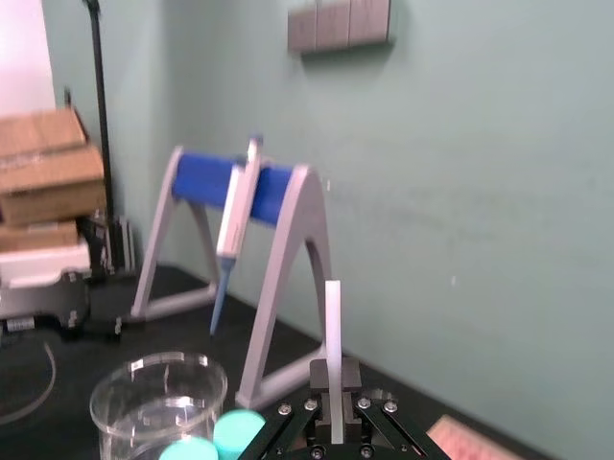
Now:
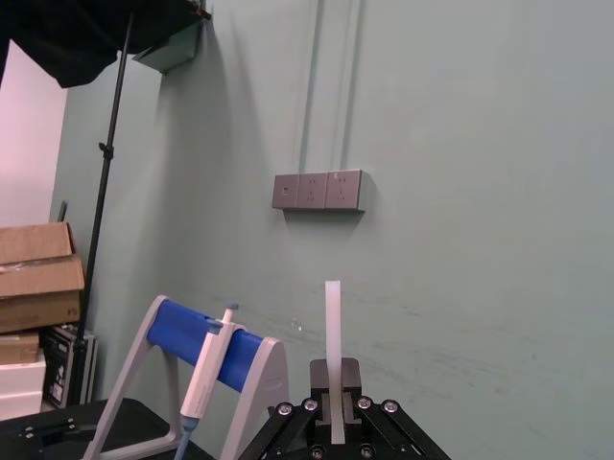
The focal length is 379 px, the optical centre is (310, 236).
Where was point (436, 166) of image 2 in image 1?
out of view
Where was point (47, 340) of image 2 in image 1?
[84, 230]
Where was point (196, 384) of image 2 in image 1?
[228, 222]
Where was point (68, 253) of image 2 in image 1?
[82, 139]
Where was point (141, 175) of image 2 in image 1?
[138, 43]
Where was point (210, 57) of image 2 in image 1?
out of view
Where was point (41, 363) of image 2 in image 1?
[83, 247]
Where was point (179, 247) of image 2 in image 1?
[193, 118]
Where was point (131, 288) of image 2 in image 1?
[152, 169]
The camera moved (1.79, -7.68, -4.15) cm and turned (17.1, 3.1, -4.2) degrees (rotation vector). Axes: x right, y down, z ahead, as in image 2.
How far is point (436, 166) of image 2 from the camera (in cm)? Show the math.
Same point in image 1: out of view, so can't triangulate
Estimated depth ≈ 73.5 cm
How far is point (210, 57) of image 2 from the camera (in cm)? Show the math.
Same point in image 1: out of view, so can't triangulate
Estimated depth ≈ 128.1 cm
